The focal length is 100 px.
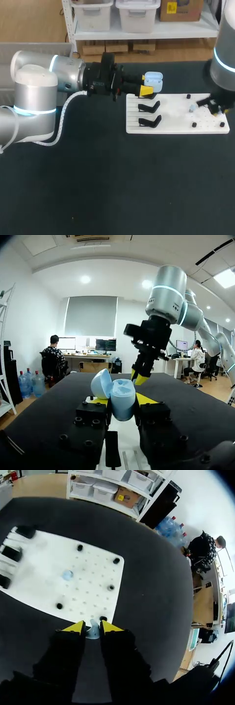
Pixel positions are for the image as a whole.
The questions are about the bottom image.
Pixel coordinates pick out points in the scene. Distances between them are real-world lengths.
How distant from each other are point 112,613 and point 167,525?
1907mm

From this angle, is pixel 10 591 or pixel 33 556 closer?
pixel 10 591

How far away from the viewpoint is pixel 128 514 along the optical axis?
1302mm

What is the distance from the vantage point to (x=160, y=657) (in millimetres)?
232

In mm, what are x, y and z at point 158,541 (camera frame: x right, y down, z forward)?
(154, -159, 322)

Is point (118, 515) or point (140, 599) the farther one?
point (118, 515)

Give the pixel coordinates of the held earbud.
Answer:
(93, 629)

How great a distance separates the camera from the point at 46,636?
0.138 metres

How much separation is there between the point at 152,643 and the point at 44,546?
0.336 meters

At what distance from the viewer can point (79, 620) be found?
0.545 feet

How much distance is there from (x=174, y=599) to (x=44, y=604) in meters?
0.335

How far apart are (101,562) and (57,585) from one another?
0.098 meters

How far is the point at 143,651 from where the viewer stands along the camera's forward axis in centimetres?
21.3

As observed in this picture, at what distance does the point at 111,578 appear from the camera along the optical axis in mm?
207

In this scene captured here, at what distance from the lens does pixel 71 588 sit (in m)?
0.170

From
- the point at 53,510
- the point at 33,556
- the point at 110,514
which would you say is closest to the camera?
the point at 33,556

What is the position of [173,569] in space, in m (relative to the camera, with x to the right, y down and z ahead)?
(0.198, -0.060, 0.320)

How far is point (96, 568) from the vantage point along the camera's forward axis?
198 millimetres
